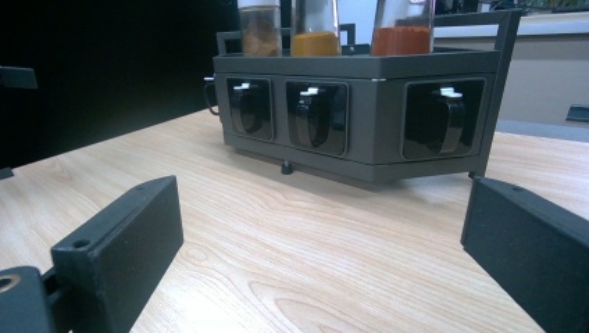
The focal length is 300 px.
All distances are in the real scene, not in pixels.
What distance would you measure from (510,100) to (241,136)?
145.5 cm

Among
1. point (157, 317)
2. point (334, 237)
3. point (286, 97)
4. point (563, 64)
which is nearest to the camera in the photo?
point (157, 317)

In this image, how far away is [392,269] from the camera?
0.27m

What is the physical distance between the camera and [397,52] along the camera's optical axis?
36.8 centimetres

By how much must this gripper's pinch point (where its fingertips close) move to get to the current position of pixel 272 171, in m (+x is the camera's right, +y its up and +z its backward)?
(-0.042, -0.001, -0.363)

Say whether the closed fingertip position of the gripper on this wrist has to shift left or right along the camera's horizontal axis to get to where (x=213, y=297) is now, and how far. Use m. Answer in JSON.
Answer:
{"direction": "left", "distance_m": 0.077}

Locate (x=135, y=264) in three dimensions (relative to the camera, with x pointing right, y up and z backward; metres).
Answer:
(-0.039, -0.024, -0.073)

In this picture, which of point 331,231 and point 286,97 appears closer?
point 331,231

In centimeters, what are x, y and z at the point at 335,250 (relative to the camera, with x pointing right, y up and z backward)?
(4.1, -8.2, -29.6)

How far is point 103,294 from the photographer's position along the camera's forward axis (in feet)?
0.20

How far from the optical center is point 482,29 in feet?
4.42

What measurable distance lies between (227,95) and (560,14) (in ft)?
5.09

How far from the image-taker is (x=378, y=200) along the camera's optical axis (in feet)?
1.24

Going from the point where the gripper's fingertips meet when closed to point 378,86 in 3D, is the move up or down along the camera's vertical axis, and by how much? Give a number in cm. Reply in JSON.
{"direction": "up", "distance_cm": 9.4}

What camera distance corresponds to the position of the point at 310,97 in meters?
0.36

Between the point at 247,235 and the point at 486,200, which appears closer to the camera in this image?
the point at 486,200

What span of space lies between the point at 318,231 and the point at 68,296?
0.919 ft

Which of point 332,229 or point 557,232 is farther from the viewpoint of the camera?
point 332,229

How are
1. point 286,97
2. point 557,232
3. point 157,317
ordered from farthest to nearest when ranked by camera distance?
point 286,97, point 157,317, point 557,232

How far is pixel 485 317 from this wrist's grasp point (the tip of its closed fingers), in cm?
19.7

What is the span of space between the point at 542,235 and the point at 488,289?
0.696ft

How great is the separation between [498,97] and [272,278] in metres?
0.33

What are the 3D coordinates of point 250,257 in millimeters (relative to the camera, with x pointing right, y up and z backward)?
(-42, -89, -297)

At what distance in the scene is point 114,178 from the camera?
0.50 m

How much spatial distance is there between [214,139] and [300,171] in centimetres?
25.7

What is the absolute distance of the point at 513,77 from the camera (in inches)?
53.98

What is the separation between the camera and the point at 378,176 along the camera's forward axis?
36.7 cm
